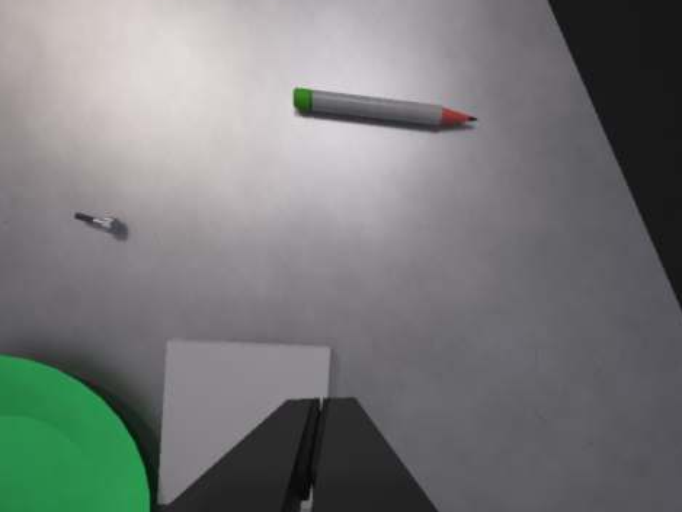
Could you estimate how far the bolt at (106, 224) is from the camera in millimeters? No need to be exact. Answer: Approx. 216 mm
Distance, the bolt at (106, 224) to the marker at (375, 106) in millimeters? No need to be exact. Answer: Approx. 170 mm
Which object has the greater depth, the tile at (227, 400) or point (644, 51)? Answer: Point (644, 51)
Depth reading at the marker at (375, 106) in millimeters? No need to be exact. Answer: Approx. 217 mm
What is the depth value of the plate at (5, 490) in millimeters? No need to be exact. Answer: Approx. 212 mm
